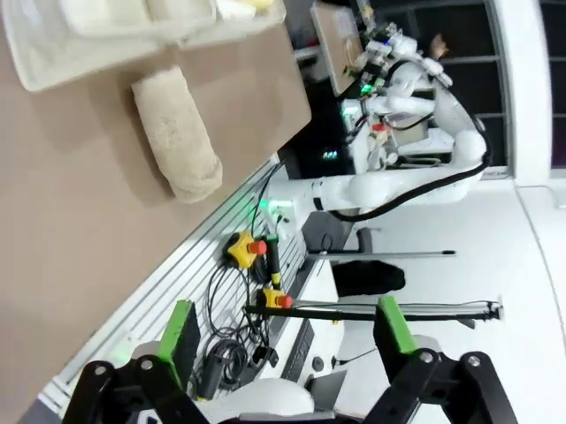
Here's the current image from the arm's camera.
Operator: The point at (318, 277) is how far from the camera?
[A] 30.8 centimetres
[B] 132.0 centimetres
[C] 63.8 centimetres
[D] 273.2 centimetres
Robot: [B] 132.0 centimetres
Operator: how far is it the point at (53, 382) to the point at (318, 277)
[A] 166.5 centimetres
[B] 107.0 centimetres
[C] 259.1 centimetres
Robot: [B] 107.0 centimetres
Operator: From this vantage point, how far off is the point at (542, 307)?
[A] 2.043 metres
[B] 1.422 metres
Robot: [A] 2.043 metres
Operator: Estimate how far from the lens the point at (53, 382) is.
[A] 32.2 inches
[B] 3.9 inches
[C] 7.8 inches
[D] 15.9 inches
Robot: [D] 15.9 inches
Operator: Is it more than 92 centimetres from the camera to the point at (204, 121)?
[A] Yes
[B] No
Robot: [B] No
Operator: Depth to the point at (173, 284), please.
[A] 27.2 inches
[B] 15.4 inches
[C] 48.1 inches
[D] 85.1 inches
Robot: [A] 27.2 inches
